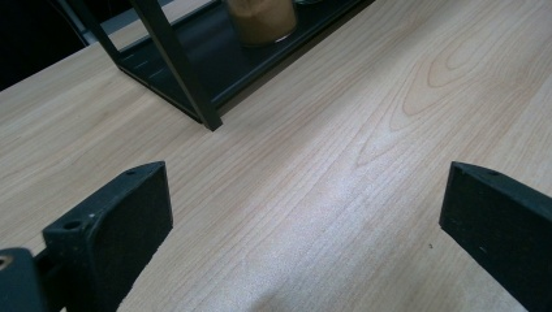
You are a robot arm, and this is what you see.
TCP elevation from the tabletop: 26 millimeters
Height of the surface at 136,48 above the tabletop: 15 millimeters
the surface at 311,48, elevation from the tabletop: 0 millimeters
